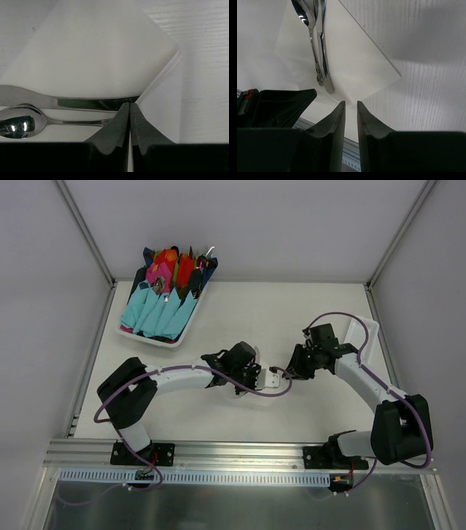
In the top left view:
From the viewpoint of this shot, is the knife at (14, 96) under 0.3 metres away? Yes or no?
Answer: Yes.
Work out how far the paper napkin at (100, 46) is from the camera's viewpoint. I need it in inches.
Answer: Roughly 7.3 inches from the viewpoint.
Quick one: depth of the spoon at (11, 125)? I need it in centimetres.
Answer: 21.0 centimetres from the camera.
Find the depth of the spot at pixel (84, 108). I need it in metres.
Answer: About 0.198 metres from the camera.
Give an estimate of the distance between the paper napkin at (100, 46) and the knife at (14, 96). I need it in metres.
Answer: Straight line: 0.105 metres.
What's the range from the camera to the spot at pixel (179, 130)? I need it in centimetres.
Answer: The spot at pixel (179, 130) sits about 19.0 centimetres away.
